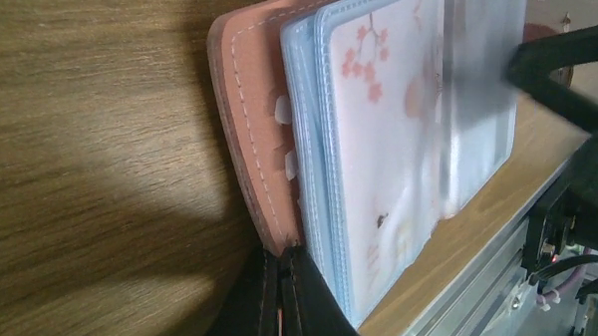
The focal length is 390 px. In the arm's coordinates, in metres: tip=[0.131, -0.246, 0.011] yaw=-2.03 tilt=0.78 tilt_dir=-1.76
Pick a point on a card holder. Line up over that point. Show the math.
Card holder: at (241, 113)
Spot straight below the gripper: (267, 263)
Gap right in the image ≈ -0.011 m
Gap up in the image ≈ 0.041 m
Image right, in the arm's axes = (cos(yaw), sin(yaw)) = (cos(-2.03), sin(-2.03)) = (-0.443, -0.896)
Image up, in the arm's axes = (-sin(yaw), cos(yaw)) = (0.896, -0.443)
Move = gap right × image right + gap up × image up = -0.011 × (-0.443, -0.896) + 0.041 × (0.896, -0.443) = (0.042, -0.008) m
New position = tip + move = (0.131, -0.246) + (0.042, -0.008) = (0.173, -0.254) m
Distance to move = √(0.042² + (-0.008)²) = 0.043 m
Lined up before the move (within 0.02 m)? 0.043 ≥ 0.02, so no
